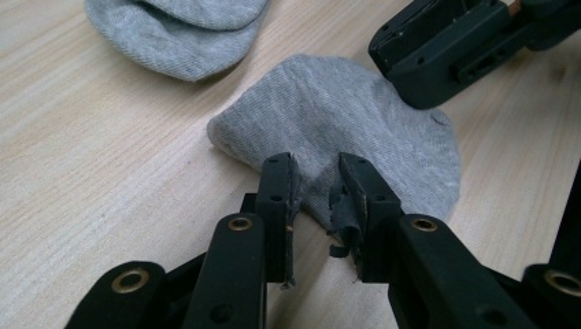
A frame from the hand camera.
Input: Checking: how far is point 40,71 from my camera right now? I need it in m.
Output: 0.12 meters
Input: I'm trying to figure out if point 378,280 or point 443,148 is closer to the camera. Which?
Output: point 378,280
Input: Can you tell if point 424,15 is closer to the camera than point 261,284? (Y/N)
Output: N
Input: Tell me how far into the scene point 443,198 sits, measured from the camera. I need it in m.
Output: 0.10 meters
Input: Estimate how far from the lens point 169,265 is. I need it in m.
Output: 0.10 meters
